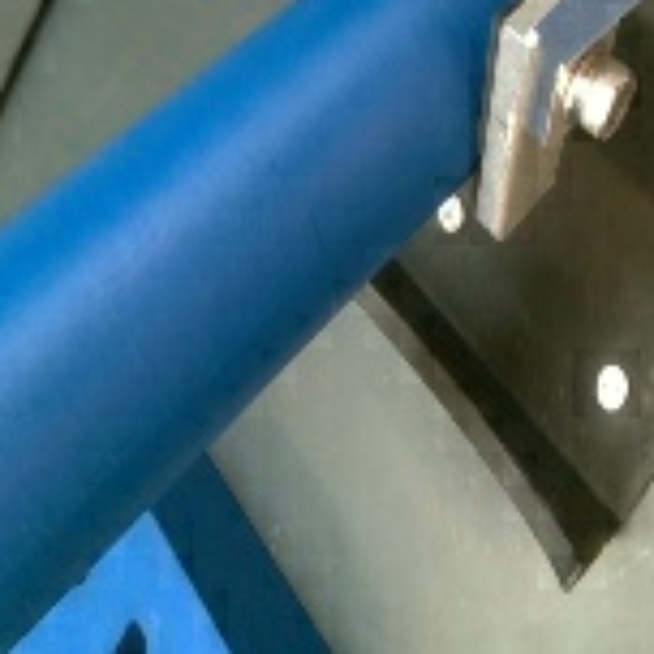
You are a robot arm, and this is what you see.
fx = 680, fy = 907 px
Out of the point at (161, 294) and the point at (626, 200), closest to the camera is the point at (161, 294).
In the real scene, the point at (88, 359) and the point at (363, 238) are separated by 49 millimeters, point to point.
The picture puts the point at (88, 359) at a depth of 101 millimeters.
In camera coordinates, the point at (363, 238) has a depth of 122 millimeters.
